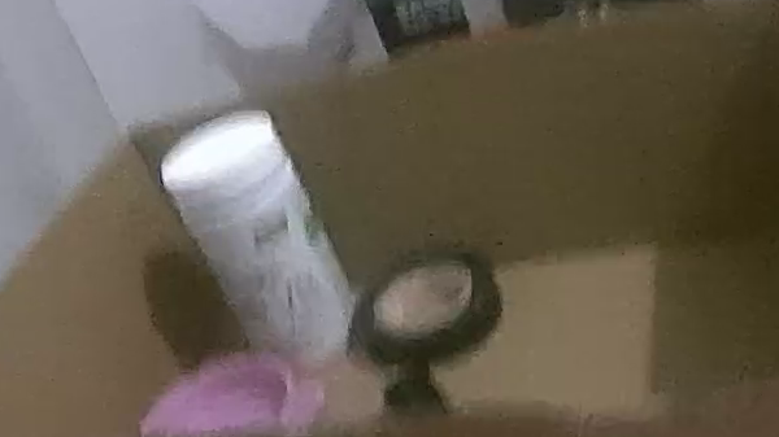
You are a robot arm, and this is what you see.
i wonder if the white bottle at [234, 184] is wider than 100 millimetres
no
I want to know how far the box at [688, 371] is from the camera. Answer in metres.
Approximately 0.347 metres.
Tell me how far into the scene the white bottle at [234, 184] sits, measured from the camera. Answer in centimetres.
Roughly 37.9 centimetres from the viewpoint.
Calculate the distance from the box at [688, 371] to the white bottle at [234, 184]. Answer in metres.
Roughly 0.190 metres in a straight line.
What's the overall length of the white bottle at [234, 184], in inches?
My estimate is 4.5 inches.
